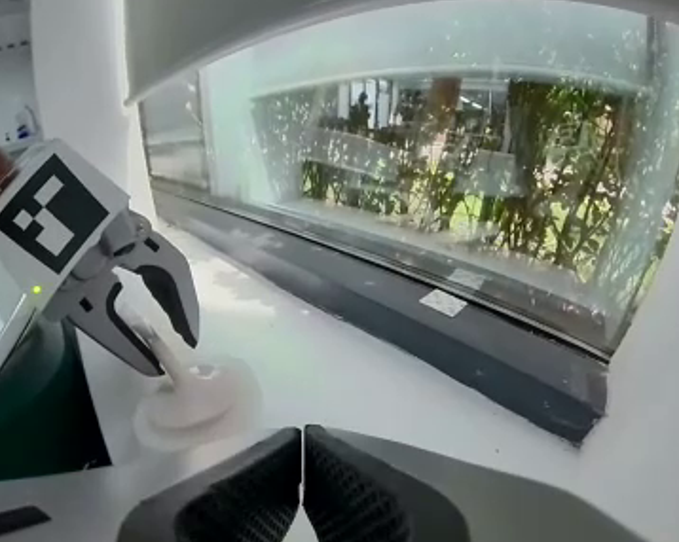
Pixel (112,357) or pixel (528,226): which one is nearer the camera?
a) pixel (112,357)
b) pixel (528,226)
a)
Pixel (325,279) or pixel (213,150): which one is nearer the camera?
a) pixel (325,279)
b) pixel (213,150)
a)
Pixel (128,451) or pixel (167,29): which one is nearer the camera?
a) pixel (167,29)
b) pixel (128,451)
b)
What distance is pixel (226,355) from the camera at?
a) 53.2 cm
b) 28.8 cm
b)
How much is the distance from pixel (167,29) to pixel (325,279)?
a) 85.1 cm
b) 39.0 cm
b)
